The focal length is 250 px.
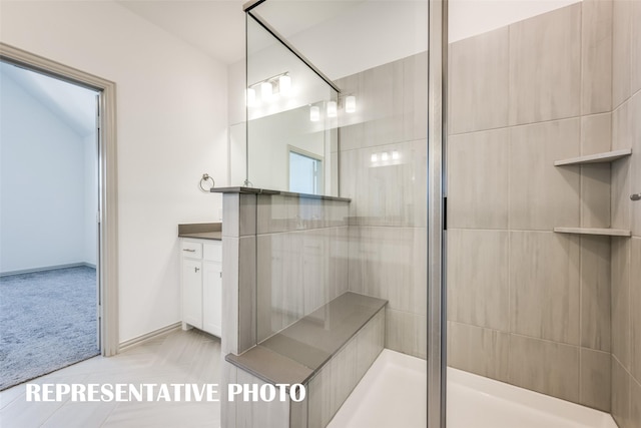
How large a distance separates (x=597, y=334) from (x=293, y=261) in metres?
1.47

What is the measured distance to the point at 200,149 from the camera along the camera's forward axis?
100.0 inches

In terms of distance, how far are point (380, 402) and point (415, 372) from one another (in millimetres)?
293

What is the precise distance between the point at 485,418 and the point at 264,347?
3.74ft

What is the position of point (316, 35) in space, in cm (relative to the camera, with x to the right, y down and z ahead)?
(-3, -131, 183)

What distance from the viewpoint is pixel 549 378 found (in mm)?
1257

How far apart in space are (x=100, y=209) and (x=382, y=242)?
6.85 ft

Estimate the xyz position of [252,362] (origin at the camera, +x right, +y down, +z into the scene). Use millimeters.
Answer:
(-291, 639, 1071)

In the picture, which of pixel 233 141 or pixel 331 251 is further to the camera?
pixel 233 141

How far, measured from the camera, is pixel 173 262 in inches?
90.2

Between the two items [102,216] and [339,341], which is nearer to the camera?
[339,341]

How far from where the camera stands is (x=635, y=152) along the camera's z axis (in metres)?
0.95

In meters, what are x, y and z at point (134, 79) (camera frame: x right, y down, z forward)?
(-1.52, -1.10, 2.03)

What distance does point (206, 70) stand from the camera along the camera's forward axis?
8.50 ft

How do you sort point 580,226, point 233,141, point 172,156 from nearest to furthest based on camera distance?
1. point 580,226
2. point 172,156
3. point 233,141

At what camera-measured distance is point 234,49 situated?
8.27 ft

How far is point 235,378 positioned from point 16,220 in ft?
17.2

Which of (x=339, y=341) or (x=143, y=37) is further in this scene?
(x=143, y=37)

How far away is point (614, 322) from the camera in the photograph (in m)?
1.11

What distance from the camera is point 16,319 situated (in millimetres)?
2301

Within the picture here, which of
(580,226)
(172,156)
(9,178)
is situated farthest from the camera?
(9,178)

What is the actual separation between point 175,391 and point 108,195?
145 centimetres

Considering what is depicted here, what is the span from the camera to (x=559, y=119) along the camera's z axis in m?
1.20
